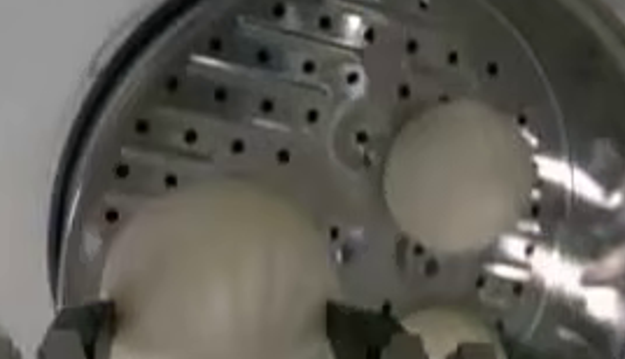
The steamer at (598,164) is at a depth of 431 mm.
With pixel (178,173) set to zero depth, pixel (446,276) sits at 70 mm.
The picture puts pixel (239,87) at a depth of 373 mm.
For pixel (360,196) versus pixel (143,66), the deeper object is pixel (360,196).
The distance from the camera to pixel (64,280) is 358 mm.
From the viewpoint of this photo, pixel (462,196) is 387 mm away.
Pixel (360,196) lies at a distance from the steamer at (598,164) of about 126 mm.
